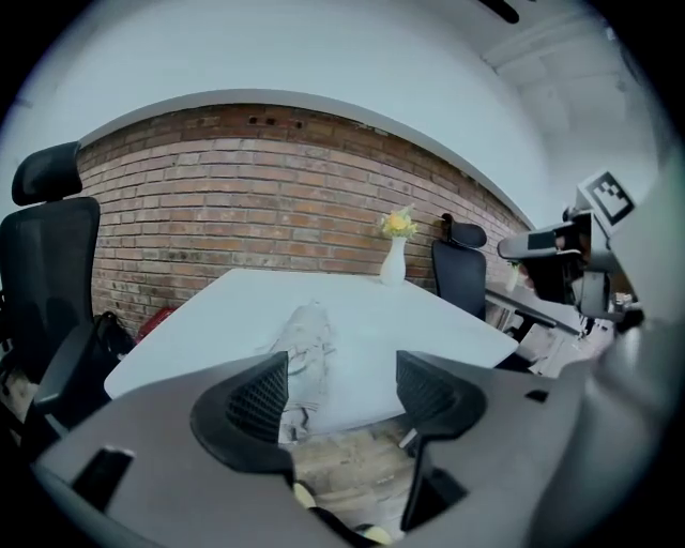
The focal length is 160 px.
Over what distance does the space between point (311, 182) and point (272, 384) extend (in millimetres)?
699

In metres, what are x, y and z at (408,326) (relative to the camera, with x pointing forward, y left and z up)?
(0.362, -0.156, -0.127)

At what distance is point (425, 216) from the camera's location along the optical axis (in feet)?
2.619

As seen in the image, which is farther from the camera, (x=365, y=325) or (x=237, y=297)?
(x=237, y=297)

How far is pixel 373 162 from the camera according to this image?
2.130 feet

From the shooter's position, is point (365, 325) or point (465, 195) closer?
point (365, 325)

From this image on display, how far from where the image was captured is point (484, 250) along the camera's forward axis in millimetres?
1045

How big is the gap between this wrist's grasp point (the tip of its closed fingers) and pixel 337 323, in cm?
24.2

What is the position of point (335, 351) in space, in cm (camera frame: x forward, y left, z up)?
(25.8, 1.3, -13.2)

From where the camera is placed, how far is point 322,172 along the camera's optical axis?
1.997ft

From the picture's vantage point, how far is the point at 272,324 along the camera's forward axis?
0.993 feet

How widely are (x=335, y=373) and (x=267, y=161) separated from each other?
0.741 meters

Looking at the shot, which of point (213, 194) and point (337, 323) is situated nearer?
point (337, 323)

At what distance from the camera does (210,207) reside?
521 millimetres

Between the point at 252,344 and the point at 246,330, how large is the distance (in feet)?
0.142

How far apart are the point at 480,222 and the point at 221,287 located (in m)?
1.527

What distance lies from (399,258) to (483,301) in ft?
2.316

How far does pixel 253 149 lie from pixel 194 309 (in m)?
0.627

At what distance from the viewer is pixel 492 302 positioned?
849 mm

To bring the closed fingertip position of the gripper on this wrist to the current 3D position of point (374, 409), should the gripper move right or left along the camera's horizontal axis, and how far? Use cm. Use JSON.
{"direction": "right", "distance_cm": 2.9}

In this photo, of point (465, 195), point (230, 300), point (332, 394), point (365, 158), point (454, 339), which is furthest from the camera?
point (465, 195)

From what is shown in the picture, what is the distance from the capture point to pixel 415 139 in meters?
0.592

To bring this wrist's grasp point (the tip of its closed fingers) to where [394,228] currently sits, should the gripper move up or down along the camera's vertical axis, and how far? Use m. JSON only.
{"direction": "up", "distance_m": 0.217}

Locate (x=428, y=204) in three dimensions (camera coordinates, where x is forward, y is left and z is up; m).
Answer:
(0.786, -0.467, 0.378)

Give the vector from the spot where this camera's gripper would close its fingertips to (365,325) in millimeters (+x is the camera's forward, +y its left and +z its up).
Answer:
(238, -41, -63)

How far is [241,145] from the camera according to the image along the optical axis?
0.487 meters

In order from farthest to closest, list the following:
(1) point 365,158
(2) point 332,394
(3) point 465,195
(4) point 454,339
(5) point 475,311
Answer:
(3) point 465,195 → (5) point 475,311 → (1) point 365,158 → (4) point 454,339 → (2) point 332,394
